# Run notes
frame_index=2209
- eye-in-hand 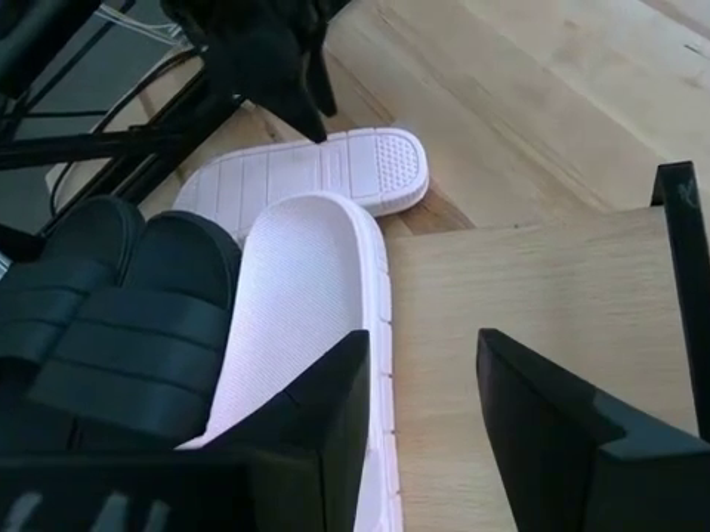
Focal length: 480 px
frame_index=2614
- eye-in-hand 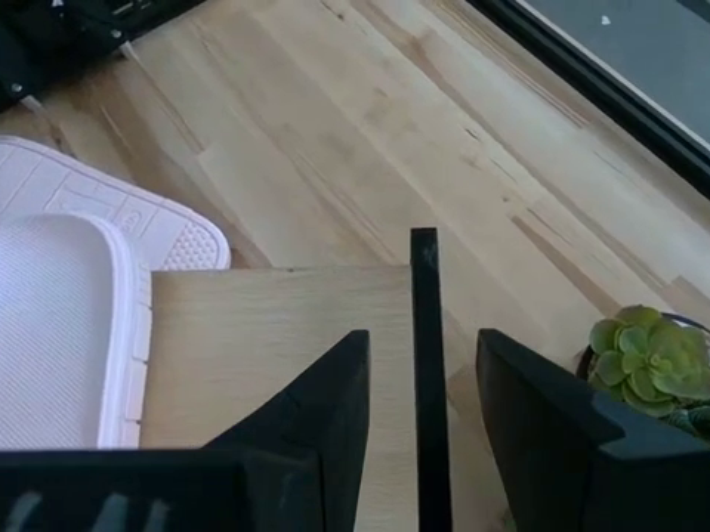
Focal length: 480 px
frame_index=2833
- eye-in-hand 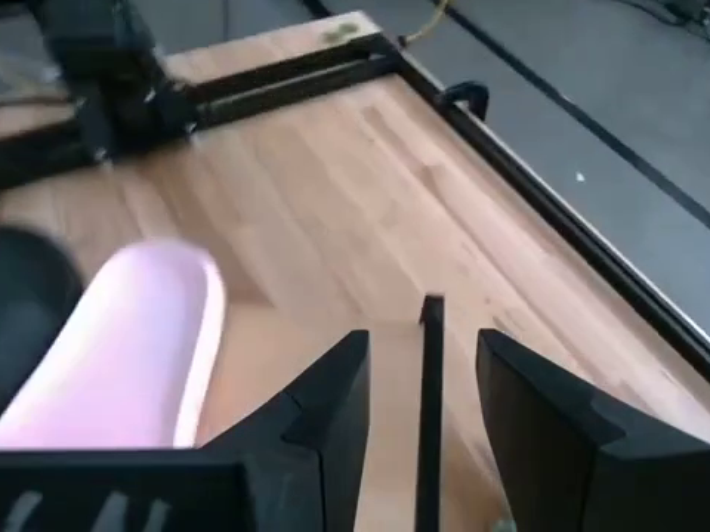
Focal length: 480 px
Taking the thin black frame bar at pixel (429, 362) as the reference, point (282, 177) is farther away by 342 millimeters.
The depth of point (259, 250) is 529 millimeters.
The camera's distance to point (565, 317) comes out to 484 millimeters.
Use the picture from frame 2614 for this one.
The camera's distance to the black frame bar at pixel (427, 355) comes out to 177 millimeters.
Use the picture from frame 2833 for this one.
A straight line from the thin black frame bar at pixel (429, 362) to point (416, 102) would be 526 millimeters long.
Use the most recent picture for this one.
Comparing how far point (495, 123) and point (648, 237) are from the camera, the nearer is point (648, 237).
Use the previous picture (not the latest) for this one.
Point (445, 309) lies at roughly 374 millimeters from the camera.
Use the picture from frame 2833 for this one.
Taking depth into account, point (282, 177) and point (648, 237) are 1616 millimeters apart.
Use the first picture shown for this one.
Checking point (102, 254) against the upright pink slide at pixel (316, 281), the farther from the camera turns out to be point (102, 254).
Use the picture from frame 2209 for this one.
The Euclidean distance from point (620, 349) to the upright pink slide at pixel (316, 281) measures 137 millimeters.
